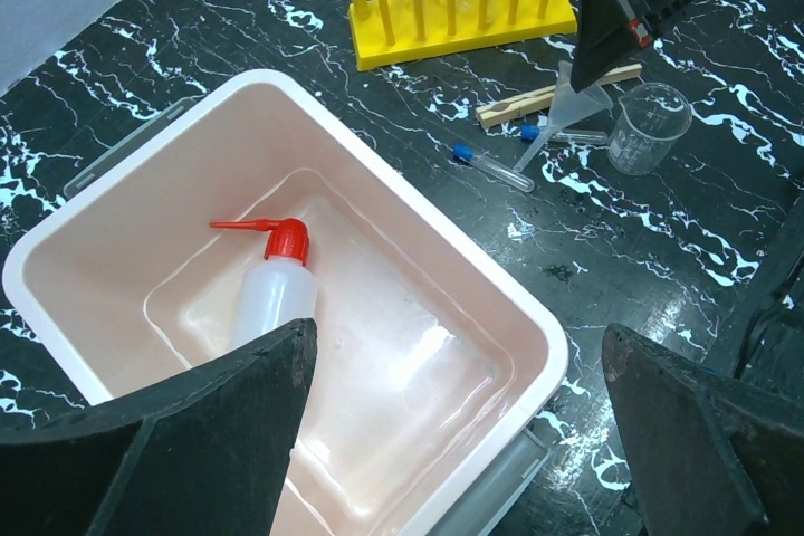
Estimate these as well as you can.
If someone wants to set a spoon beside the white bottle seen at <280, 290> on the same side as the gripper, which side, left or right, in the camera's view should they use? right
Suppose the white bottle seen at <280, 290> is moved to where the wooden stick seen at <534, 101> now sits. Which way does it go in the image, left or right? right
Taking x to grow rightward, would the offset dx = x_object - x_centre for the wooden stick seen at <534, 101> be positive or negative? positive
